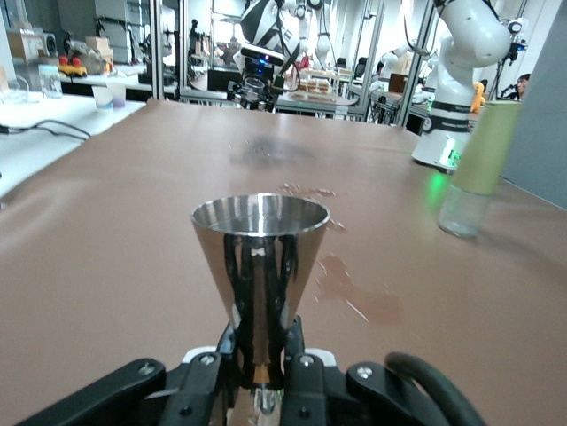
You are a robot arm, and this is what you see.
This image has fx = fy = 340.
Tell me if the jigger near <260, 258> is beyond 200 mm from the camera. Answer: no
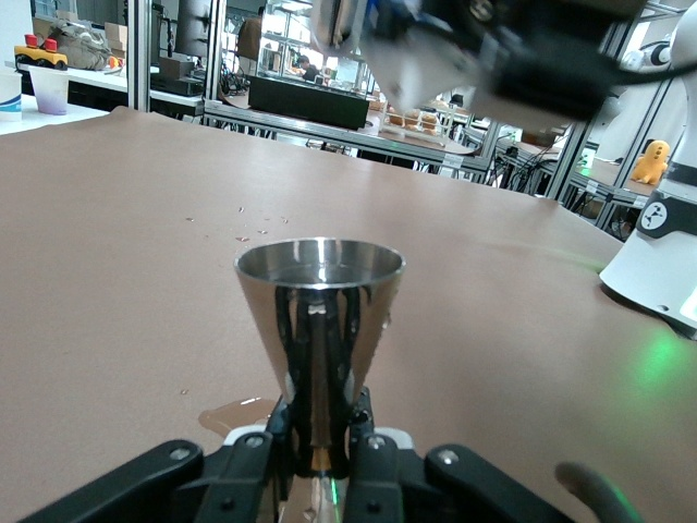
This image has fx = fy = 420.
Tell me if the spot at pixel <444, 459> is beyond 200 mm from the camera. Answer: no
